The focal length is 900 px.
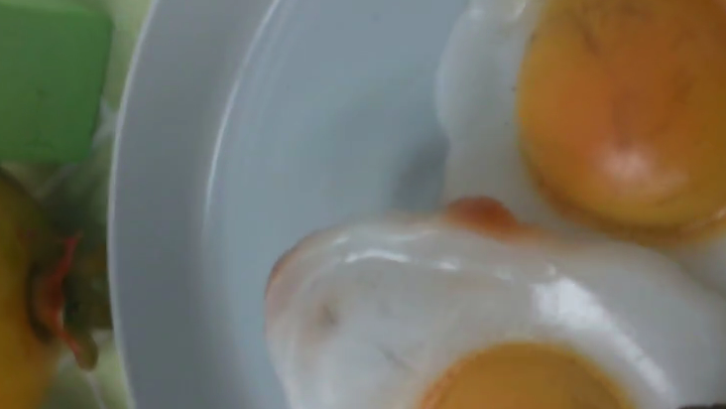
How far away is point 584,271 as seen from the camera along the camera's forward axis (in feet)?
0.397

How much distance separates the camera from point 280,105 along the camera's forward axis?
0.559 feet

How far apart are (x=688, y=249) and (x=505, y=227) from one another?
26mm

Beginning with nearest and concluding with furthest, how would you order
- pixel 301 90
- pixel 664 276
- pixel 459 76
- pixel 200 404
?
pixel 664 276, pixel 459 76, pixel 301 90, pixel 200 404

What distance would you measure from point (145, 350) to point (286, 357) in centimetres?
5.0

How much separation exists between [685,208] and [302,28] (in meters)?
0.076

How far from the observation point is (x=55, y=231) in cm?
21.3

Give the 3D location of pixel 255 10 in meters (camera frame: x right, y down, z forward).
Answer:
(-0.019, -0.035, 0.167)

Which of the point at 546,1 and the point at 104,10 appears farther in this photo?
the point at 104,10

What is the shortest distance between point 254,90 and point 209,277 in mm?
40

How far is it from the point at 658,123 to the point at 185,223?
0.101m

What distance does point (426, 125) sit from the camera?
5.91 inches

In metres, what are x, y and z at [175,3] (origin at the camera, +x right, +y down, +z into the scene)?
(-0.033, -0.036, 0.166)

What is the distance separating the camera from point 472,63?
0.139 m

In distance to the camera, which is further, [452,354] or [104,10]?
[104,10]

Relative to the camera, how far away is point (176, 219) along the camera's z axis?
185 millimetres

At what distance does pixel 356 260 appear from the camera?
0.137 meters

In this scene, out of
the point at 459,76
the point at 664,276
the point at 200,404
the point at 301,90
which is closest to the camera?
the point at 664,276

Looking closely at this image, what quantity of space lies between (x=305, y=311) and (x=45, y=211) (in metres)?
0.098

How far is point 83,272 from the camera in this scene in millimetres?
211

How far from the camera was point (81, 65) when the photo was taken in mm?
204

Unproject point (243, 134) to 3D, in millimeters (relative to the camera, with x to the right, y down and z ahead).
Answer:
(-23, -13, 177)

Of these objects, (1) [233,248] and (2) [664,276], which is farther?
(1) [233,248]
